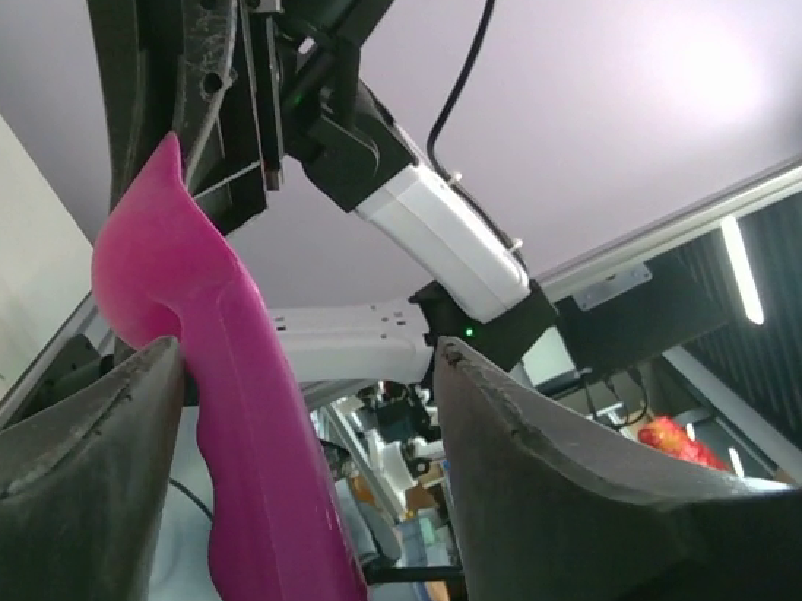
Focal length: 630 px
The side-to-side move that centers the gripper on the magenta plastic scoop is 4 cm left.
